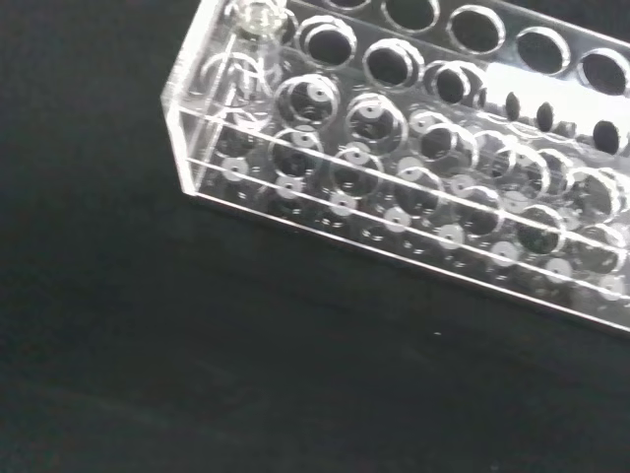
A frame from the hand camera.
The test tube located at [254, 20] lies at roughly 0.196 m from the camera.
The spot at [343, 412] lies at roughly 0.233 m from the camera.
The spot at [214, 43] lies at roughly 0.197 m from the camera.
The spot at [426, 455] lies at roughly 0.232 m from the camera.
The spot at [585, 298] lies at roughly 0.256 m from the camera.
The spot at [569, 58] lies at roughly 0.212 m from the camera.
